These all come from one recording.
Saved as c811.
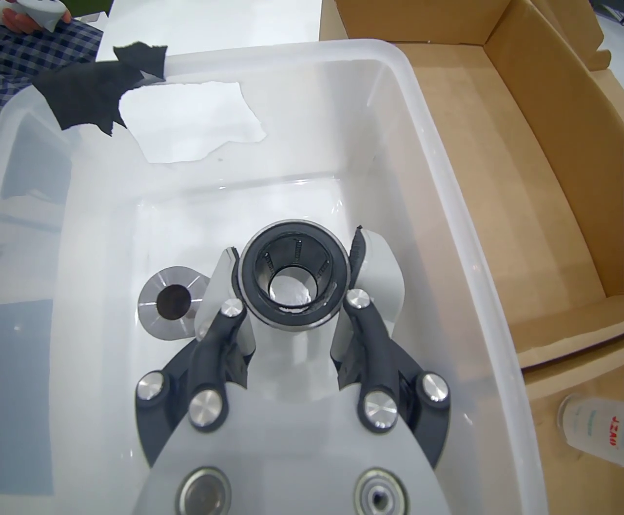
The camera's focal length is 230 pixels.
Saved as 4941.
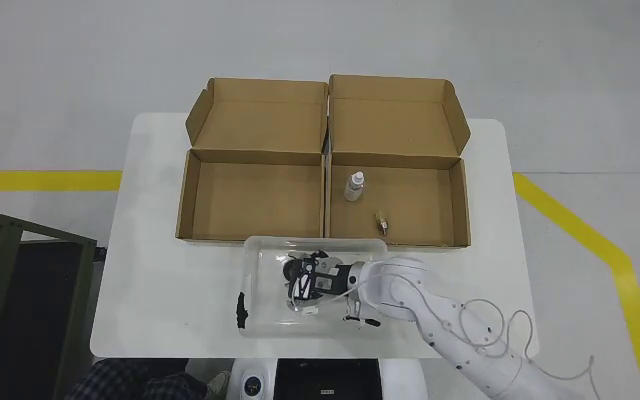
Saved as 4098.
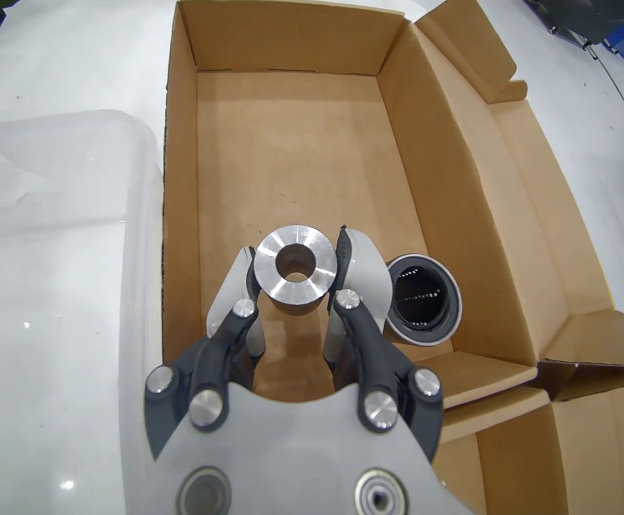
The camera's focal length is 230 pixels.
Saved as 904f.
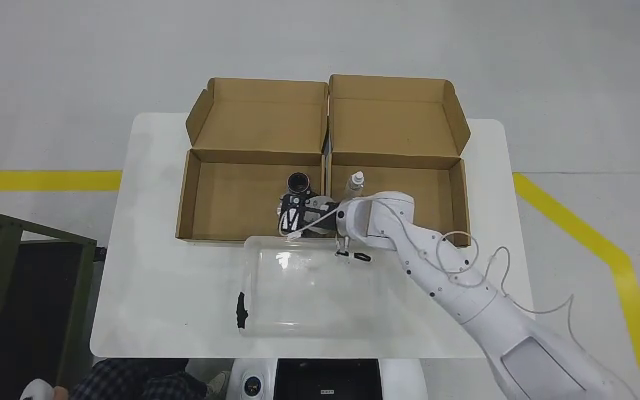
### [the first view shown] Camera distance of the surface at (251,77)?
11.3cm

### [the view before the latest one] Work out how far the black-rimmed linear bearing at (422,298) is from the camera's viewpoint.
14.0cm

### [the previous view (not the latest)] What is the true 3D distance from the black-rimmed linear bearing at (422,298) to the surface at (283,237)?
9.5cm

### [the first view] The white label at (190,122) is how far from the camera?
13.2cm

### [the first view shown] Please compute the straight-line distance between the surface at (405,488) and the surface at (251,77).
15.8cm

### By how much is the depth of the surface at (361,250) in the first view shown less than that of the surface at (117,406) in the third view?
4.7cm

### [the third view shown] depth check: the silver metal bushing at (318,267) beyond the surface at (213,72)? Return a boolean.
false

